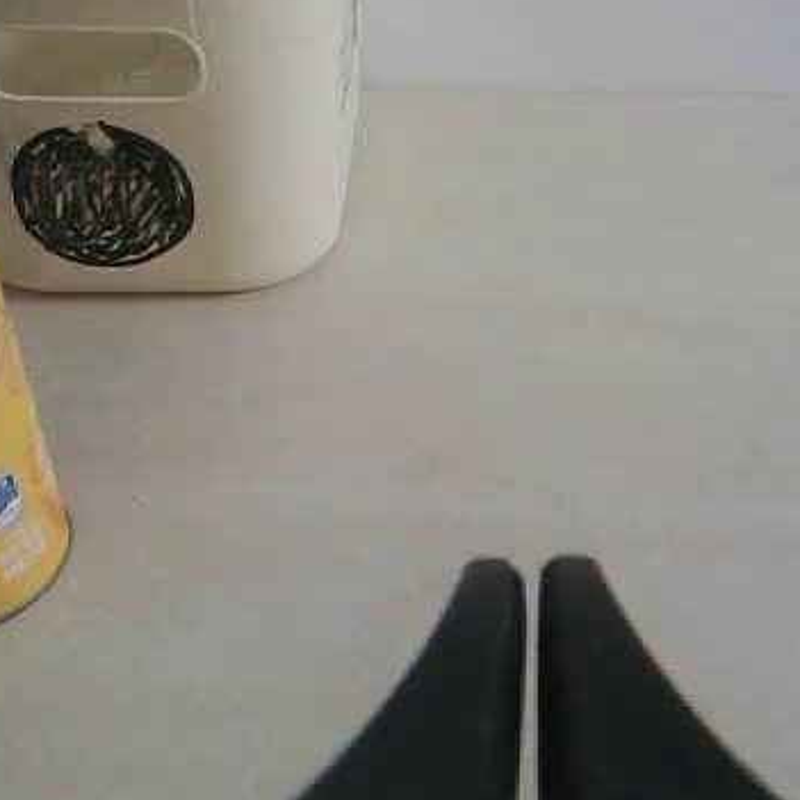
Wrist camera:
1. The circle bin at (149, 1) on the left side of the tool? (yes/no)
Yes
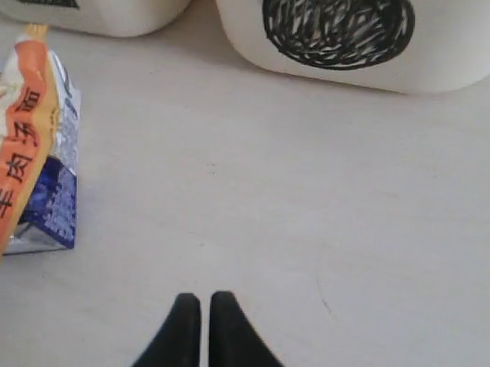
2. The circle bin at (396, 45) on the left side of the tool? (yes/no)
No
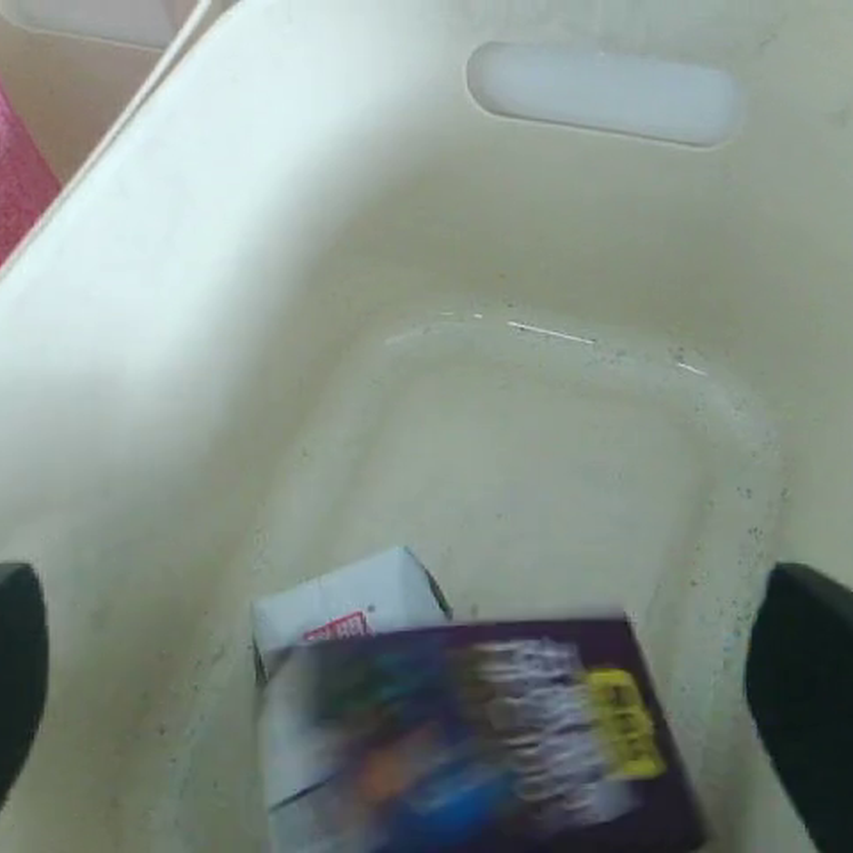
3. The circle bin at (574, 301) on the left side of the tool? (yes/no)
No
